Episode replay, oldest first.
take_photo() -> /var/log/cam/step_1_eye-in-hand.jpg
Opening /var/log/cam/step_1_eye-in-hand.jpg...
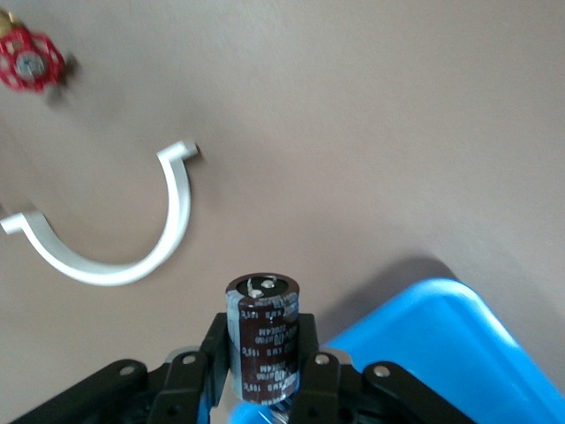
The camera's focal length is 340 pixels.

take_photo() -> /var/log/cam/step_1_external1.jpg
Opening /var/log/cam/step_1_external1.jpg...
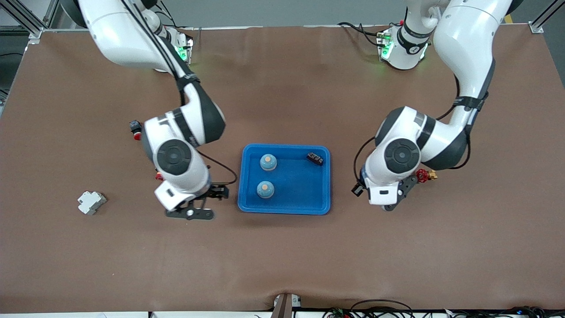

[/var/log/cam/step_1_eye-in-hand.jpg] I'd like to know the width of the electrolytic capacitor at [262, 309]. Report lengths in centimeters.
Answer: roughly 2.6 cm
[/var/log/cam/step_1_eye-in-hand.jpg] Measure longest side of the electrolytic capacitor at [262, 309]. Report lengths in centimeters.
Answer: roughly 5.1 cm
